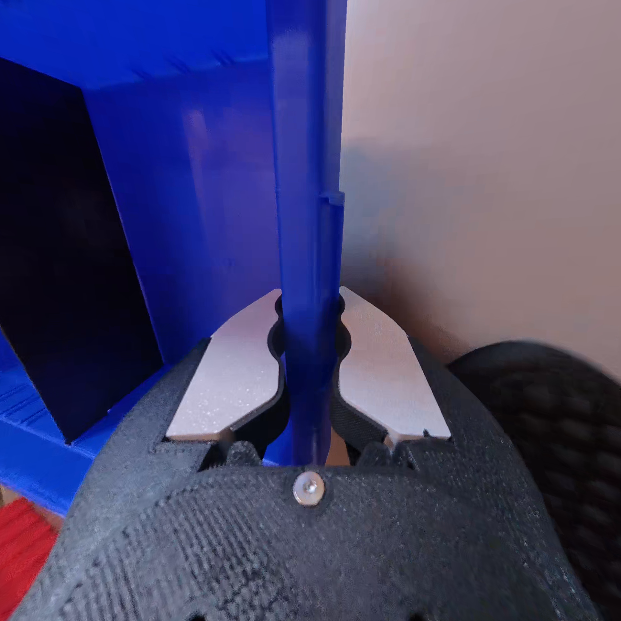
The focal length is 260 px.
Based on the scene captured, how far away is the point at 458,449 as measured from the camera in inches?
2.39

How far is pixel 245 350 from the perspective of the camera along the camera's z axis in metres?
0.088

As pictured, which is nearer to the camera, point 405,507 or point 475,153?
point 405,507

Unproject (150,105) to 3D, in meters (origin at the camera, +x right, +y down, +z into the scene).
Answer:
(-0.085, -0.109, 0.138)

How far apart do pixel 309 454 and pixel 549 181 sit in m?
0.176

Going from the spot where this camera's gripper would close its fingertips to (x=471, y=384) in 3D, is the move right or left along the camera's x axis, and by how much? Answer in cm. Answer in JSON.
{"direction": "right", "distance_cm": 9.0}

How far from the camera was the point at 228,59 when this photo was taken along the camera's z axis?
0.118 metres

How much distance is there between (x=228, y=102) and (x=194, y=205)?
56mm

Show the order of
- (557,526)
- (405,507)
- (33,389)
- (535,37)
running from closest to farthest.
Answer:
1. (405,507)
2. (535,37)
3. (557,526)
4. (33,389)

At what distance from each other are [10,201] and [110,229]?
0.047 m

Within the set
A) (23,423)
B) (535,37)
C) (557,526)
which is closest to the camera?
(535,37)

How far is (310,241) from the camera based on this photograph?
0.089 meters

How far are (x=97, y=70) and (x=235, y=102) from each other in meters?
0.073

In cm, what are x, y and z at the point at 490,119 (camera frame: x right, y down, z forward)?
(8.8, -9.4, 12.7)

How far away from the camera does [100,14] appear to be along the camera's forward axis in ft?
0.331

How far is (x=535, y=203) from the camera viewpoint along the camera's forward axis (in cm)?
12.9

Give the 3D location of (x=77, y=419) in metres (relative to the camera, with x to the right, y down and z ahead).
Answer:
(-0.149, 0.069, 0.166)

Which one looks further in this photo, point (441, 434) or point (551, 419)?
point (551, 419)

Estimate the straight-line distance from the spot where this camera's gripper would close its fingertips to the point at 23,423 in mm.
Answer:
210

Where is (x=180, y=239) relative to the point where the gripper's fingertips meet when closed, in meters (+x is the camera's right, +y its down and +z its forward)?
(-0.082, -0.036, 0.021)

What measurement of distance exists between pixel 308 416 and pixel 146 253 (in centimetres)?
15.1

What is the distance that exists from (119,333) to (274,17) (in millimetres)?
191

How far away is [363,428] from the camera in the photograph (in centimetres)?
6.8

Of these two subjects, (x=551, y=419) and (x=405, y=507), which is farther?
(x=551, y=419)

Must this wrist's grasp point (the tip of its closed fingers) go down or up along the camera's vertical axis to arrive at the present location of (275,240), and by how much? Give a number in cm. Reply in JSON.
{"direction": "up", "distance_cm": 3.1}

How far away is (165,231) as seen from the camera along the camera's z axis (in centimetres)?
16.6

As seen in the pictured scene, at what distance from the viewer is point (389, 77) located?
0.139 metres
